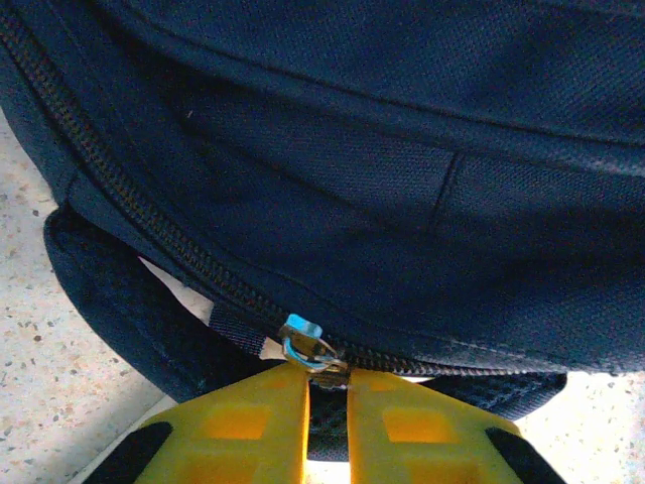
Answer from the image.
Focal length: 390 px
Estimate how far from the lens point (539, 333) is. 70 millimetres
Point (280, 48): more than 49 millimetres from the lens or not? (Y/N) Y
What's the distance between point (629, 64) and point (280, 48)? 62 millimetres
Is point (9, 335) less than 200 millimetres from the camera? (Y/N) Y
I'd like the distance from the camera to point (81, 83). 78 millimetres
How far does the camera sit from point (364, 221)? 90 millimetres
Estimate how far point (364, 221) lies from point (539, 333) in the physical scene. 41 millimetres
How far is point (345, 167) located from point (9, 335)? 139 millimetres
